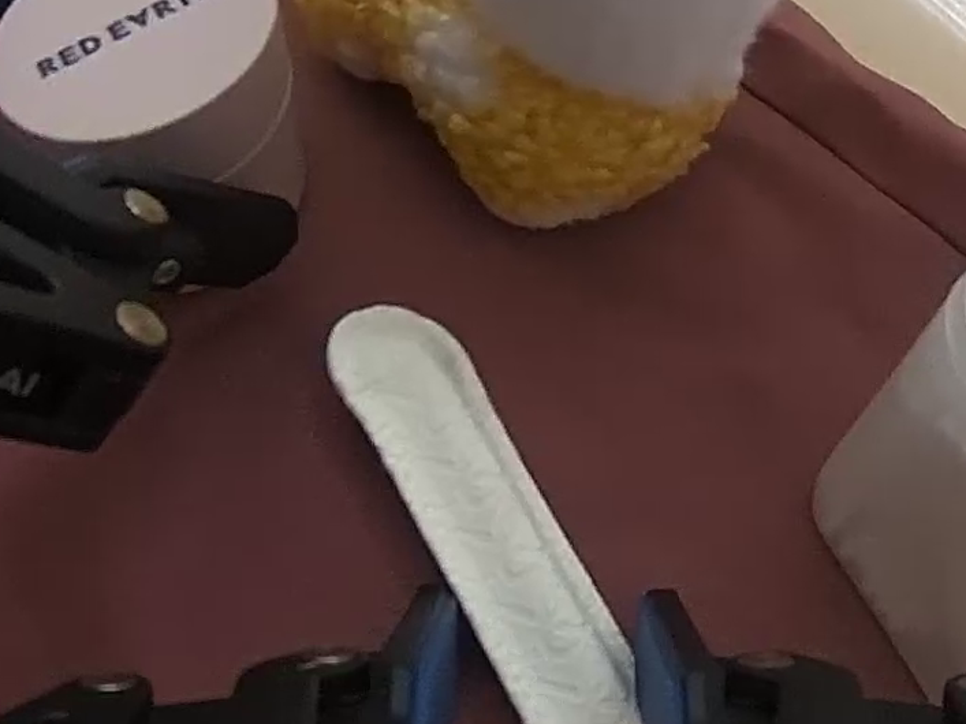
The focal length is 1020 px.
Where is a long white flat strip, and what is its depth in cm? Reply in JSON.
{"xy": [474, 469], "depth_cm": 17.0}
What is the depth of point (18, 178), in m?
0.109
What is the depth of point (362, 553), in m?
0.171
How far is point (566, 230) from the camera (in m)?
0.205
